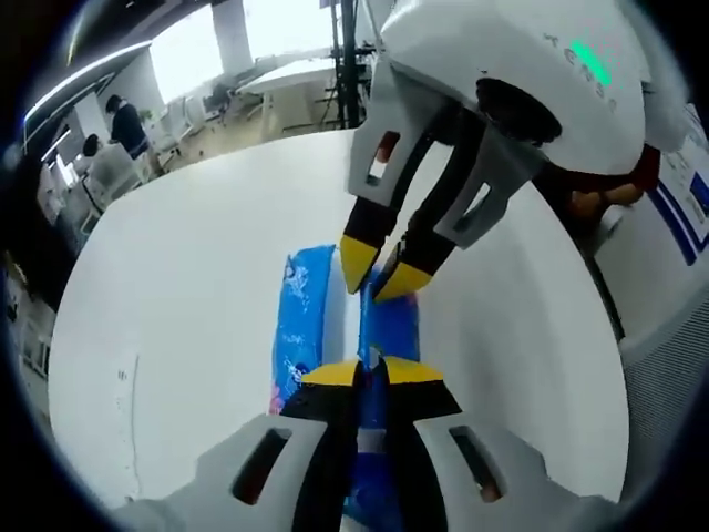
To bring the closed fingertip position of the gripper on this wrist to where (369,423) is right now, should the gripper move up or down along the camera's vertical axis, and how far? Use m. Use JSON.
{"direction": "down", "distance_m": 0.027}

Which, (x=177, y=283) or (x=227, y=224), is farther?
(x=227, y=224)

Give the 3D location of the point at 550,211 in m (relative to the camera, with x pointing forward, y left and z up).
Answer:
(0.261, -0.274, 0.067)

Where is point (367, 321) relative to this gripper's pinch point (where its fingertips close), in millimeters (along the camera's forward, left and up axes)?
(10, -4, 12)

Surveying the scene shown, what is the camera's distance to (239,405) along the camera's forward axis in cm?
14.5

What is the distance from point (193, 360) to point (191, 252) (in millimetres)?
150

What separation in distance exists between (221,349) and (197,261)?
0.128m

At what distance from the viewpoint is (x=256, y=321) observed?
192 mm

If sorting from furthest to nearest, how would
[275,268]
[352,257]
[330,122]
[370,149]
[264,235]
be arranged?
[330,122] > [264,235] > [275,268] > [352,257] > [370,149]

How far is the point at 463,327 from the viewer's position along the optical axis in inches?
7.07

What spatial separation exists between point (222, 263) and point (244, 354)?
0.115 m

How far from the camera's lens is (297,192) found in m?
0.301

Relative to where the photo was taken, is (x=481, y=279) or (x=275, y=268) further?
(x=275, y=268)

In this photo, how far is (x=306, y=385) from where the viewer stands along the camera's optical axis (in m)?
0.079

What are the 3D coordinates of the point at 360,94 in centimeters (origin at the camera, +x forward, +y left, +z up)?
(58.8, 1.2, 49.0)

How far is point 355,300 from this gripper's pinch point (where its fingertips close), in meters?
0.034

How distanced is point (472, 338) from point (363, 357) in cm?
10.6

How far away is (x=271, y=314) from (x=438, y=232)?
6.32 inches

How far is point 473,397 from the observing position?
0.143m

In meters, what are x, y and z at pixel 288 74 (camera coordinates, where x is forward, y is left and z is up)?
(1.266, 0.554, 1.329)

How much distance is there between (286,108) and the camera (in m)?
1.974

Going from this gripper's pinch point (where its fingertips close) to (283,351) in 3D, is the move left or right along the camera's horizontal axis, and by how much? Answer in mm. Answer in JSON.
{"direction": "left", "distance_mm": 47}

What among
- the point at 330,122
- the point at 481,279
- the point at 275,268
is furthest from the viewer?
the point at 330,122

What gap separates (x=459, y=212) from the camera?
0.335 feet

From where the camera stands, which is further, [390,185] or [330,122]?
[330,122]

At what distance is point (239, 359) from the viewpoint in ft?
0.557

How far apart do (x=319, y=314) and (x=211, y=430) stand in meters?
0.157
